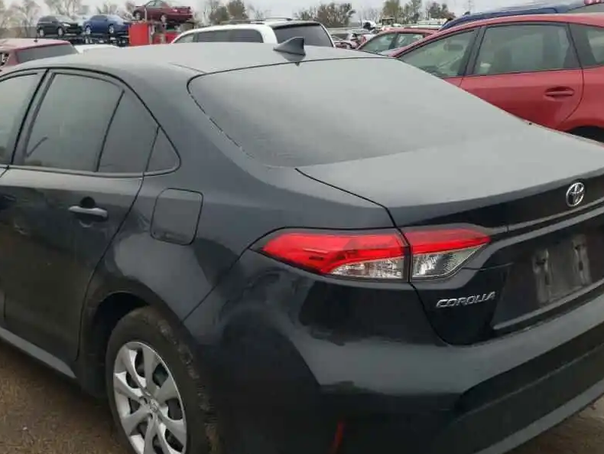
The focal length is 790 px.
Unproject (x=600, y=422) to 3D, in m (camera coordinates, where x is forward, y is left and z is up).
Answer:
(3.53, -1.29, -0.84)

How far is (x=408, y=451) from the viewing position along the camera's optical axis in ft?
7.74

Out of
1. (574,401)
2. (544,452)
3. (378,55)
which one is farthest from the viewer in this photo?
(378,55)

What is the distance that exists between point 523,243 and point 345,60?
1537mm

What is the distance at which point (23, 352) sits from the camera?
363 centimetres

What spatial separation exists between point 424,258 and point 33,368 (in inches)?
103

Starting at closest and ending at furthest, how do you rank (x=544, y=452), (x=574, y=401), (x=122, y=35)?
(x=574, y=401)
(x=544, y=452)
(x=122, y=35)

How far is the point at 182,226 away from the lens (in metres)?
2.68

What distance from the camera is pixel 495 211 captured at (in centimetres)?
245

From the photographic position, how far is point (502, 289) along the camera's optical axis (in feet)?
8.09

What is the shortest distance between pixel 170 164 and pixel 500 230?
3.83ft

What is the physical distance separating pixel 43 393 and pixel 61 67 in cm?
159

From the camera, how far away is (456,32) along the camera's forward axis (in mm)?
7763

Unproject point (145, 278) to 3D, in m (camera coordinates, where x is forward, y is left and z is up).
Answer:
(2.75, 0.55, -0.18)

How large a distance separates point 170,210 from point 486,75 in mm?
5301

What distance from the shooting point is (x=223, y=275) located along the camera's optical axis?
2.52 meters

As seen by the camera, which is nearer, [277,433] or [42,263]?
[277,433]

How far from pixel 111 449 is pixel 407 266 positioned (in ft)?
5.61

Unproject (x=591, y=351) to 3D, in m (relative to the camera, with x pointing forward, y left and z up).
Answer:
(2.77, -0.98, -0.42)

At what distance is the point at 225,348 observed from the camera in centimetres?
250

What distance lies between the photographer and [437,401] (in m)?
2.31

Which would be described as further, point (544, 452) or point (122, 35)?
point (122, 35)
